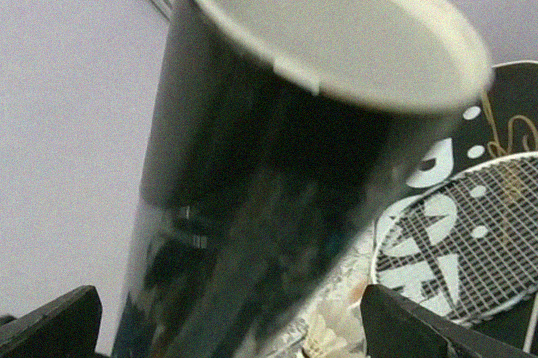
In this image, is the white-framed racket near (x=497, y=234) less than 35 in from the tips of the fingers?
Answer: Yes
